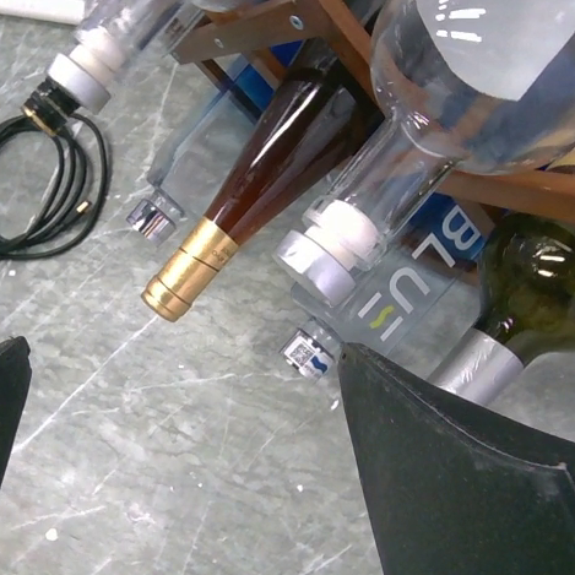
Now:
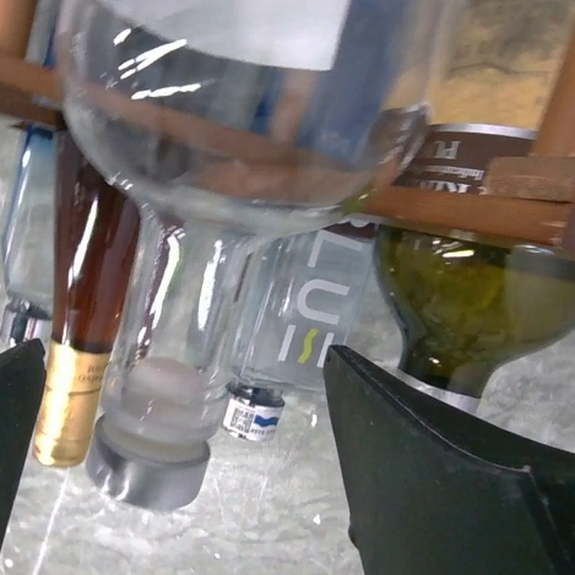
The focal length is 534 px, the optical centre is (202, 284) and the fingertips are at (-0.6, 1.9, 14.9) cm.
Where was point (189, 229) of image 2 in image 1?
[412, 143]
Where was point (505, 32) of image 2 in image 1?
out of view
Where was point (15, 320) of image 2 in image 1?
[147, 210]
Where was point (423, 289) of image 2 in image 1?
[516, 279]
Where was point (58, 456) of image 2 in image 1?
[162, 302]
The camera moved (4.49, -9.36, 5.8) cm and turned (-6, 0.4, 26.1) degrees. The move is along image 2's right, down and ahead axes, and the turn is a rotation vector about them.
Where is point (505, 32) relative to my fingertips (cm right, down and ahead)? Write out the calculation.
Match in image 1: out of view, so can't triangulate
Depth ≈ 15.3 cm
Right of the camera = (x - centre x) · depth / focal length = (505 - 202) · 15.3 / 534 = 8.7 cm
Down from the camera = (y - centre y) · depth / focal length = (32 - 284) · 15.3 / 534 = -7.2 cm
Offset = (right, down, depth) - fingertips = (8.7, -7.2, 15.3) - (-0.6, 1.9, 14.9) = (9.3, -9.1, 0.4) cm
Between the fingers? no
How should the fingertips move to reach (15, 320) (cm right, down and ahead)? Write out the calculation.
Match in image 1: (147, 210)
Lens distortion: small
Without the rotation = (147, 210) rotated by (6, -0.4, -26.1) degrees = (102, 187)
Shift in y = 187 - 320 = -133 px
Pixels from centre = 187 - 284 = -97 px
Depth = (focal length · move down - pixels from centre · move ahead) / shift = (534 · (-9.36) - (-97) · 5.8) / (-133) = (-4998.24 - (-562.6)) / (-133) = -4435.64 / (-133) = 33.4 cm
Right of the camera = (x - centre x) · depth / focal length = (15 - 202) · 33.4 / 534 = -11.7 cm
Down from the camera = (y - centre y) · depth / focal length = (320 - 284) · 33.4 / 534 = 2.3 cm
Offset = (right, down, depth) - fingertips = (-11.7, 2.3, 33.4) - (-0.6, 1.9, 14.9) = (-11.1, 0.4, 18.5) cm
Between the fingers? no
